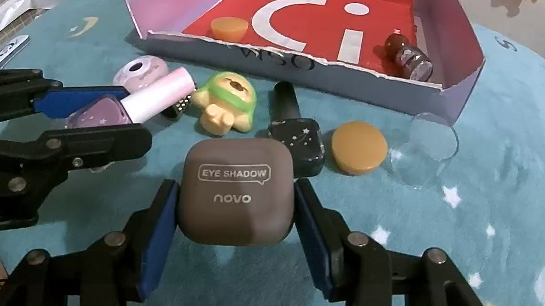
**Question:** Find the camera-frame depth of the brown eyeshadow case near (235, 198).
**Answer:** Maybe 0.105 m.

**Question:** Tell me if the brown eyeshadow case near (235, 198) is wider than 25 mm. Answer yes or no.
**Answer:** yes

